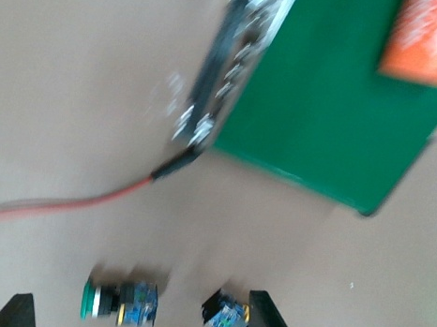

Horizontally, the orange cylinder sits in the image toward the right.
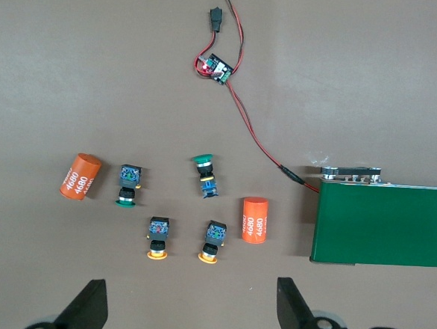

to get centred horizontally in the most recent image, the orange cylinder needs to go right.
